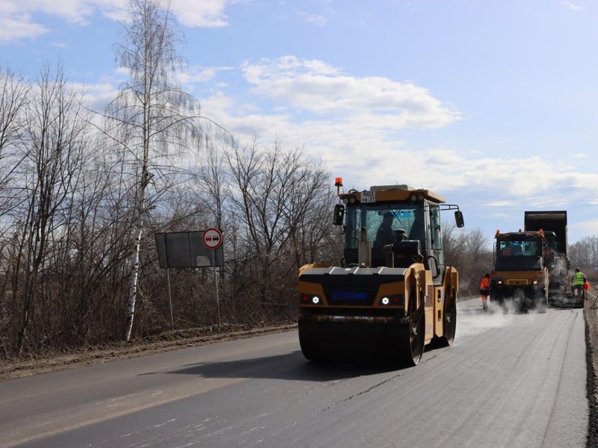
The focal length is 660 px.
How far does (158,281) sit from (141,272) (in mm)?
1304

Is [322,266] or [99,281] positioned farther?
[99,281]

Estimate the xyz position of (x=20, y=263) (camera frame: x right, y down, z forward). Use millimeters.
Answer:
(-5684, 817, 13638)

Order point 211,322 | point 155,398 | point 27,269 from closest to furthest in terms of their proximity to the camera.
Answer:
point 155,398
point 27,269
point 211,322

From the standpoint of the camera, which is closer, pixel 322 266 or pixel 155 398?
pixel 155 398

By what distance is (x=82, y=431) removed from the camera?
638 cm

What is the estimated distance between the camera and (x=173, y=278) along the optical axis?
1941 cm

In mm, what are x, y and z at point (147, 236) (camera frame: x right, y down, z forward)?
(-3943, 322, 17351)

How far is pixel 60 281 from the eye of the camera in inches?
565

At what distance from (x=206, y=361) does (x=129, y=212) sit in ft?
18.0

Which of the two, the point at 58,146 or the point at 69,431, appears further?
the point at 58,146

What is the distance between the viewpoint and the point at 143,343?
49.4 feet

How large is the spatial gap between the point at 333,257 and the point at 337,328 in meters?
17.3

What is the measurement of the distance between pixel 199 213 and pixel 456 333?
959cm

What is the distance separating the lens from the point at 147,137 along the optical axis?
52.7 ft

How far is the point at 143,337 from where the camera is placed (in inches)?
633

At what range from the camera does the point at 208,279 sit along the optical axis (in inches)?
861

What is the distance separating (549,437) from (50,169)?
1081 cm

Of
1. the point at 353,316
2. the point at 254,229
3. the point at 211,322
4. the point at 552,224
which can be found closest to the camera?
the point at 353,316

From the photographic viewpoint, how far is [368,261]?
450 inches

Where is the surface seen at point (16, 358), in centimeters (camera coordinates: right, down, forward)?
(-517, 246, 1225)

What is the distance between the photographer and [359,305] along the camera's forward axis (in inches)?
398

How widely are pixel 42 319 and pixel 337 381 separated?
23.5 ft
